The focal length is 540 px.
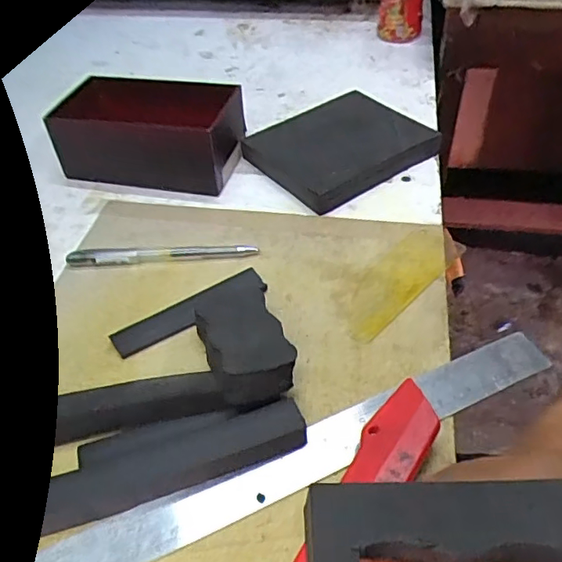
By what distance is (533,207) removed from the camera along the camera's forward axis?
107.1cm

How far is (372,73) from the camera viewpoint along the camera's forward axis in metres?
0.656

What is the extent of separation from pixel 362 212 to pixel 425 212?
0.168 feet

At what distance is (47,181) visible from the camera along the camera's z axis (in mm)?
514

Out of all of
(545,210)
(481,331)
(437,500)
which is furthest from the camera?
(481,331)

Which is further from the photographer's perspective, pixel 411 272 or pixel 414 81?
pixel 414 81

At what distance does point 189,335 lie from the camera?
0.358m

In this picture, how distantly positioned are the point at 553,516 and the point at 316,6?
0.879m

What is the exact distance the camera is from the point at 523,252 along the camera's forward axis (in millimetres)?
1437

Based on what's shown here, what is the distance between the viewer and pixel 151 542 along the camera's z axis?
10.35 inches

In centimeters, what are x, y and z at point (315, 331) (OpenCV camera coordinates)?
(2.2, 3.3, 35.6)

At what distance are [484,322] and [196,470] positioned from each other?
1.111 m

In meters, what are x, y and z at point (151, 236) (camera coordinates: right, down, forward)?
(-0.106, -0.036, 0.443)

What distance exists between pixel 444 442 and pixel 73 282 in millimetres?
280

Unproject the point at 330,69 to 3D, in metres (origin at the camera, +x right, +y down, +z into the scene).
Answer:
(0.063, -0.267, 0.681)

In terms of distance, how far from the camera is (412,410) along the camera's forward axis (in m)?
0.283

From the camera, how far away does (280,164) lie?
0.484 metres

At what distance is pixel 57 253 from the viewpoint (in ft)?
1.441

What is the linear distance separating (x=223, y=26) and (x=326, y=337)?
0.660 m

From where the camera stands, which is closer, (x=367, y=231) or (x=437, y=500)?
(x=437, y=500)

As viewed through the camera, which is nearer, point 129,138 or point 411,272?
point 411,272

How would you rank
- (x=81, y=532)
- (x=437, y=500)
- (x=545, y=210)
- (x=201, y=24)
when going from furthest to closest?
(x=545, y=210) → (x=201, y=24) → (x=81, y=532) → (x=437, y=500)
